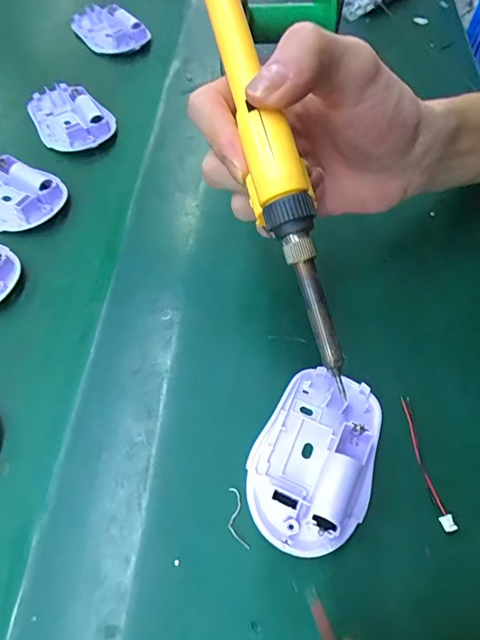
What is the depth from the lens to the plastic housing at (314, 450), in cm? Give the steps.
Edges: (314, 368), (314, 558)
Physical size across the line of sight ≈ 10.0 cm
Apparent size = 558 - 368 = 190 px
Focal length ≈ 420 px
Depth = focal length · physical size / apparent size = 420 · 10.0 / 190 = 22.1 cm
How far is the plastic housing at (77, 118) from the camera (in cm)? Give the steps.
Edges: (30, 118), (115, 118)
Physical size across the line of sight ≈ 7.4 cm
Apparent size = 115 - 30 = 85 px
Depth = focal length · physical size / apparent size = 420 · 7.4 / 85 = 36.6 cm
